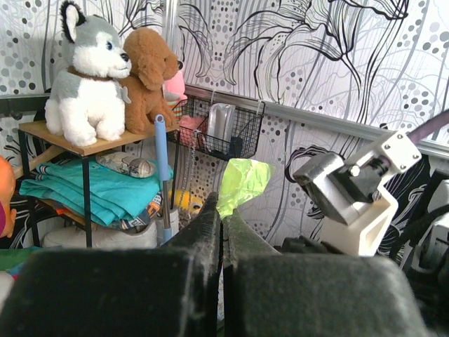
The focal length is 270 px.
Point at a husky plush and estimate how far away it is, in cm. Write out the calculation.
Position in the image: (85, 107)
Edges: (80, 145), (100, 18)
Apparent size = sqrt((100 - 80)^2 + (145 - 18)^2) = 129 px
Physical size ≈ 23.4 cm
Distance from the camera = focal length * physical size / apparent size = 270 * 23.4 / 129 = 49.0 cm
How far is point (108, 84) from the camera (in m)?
0.53
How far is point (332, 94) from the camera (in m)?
0.70
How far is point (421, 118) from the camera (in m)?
0.61
